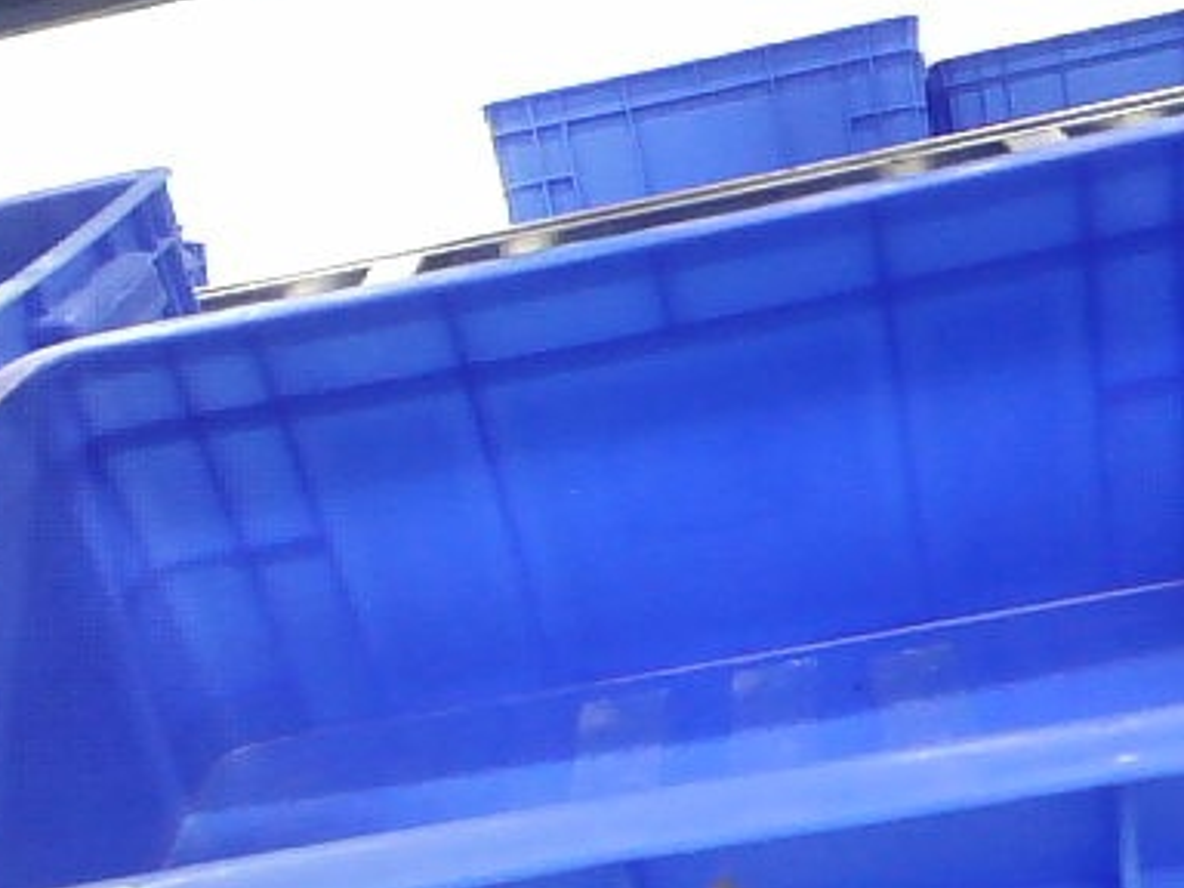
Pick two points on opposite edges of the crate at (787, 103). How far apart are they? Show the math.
Real size ≈ 38.1 cm
Edges: (499, 165), (922, 75)
Size in the image = √((922 - 499)² + (165 - 75)²) = 432 px
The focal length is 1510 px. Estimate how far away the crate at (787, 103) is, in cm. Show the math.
Distance from the camera = focal length · real size / size in the image = 1510 · 38.1 / 432 = 133.2 cm
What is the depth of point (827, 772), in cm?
20.3
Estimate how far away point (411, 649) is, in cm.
52.9
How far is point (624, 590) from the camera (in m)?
0.518
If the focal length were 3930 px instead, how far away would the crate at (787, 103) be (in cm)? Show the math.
Distance from the camera = focal length · real size / size in the image = 3930 · 38.1 / 432 = 346.6 cm
